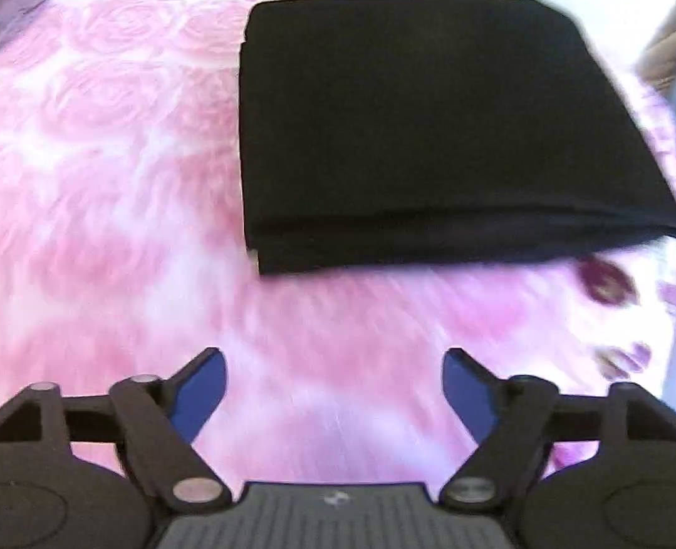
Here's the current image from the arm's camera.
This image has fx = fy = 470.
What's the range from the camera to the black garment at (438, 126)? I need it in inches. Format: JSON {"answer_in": 12.5}
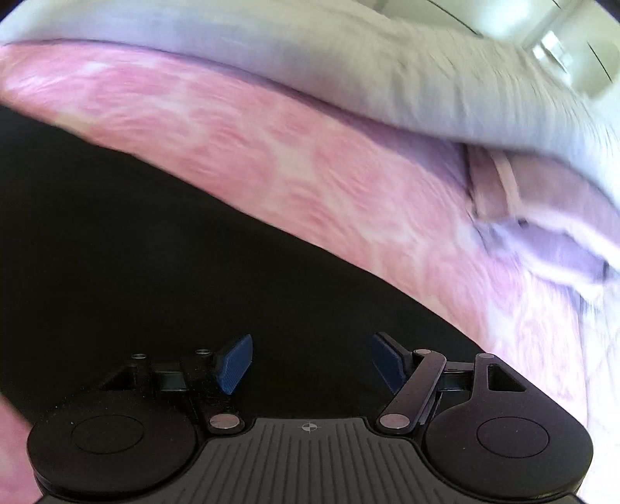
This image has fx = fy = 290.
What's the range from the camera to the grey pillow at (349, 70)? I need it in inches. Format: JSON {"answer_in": 12.0}
